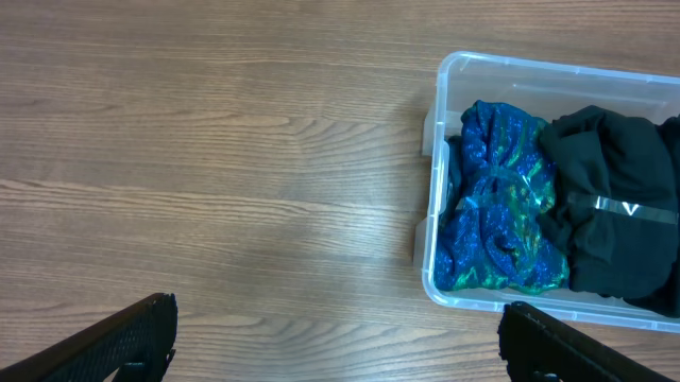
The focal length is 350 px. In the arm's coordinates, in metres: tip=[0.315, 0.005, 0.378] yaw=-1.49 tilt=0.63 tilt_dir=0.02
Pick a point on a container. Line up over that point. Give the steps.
Container: pixel (546, 88)
Spot straight below the gripper: (329, 263)
Error right in the image ≈ 0.262 m
Error up in the image ≈ 0.216 m
Image right, in the arm's axes = (cos(yaw), sin(yaw)) = (cos(-1.49), sin(-1.49)) = (0.081, -0.997)
Image up, in the arm's axes = (-sin(yaw), cos(yaw)) = (0.997, 0.081)
Move = error right * image right + error up * image up = 0.262 * (0.081, -0.997) + 0.216 * (0.997, 0.081) = (0.237, -0.244) m
Target = tip + move = (0.315, 0.005) + (0.237, -0.244) = (0.552, -0.239) m
Distance to move = sqrt(0.237^2 + (-0.244)^2) = 0.340 m
Lined up already (within 0.02 m)? 0.340 >= 0.02, so no
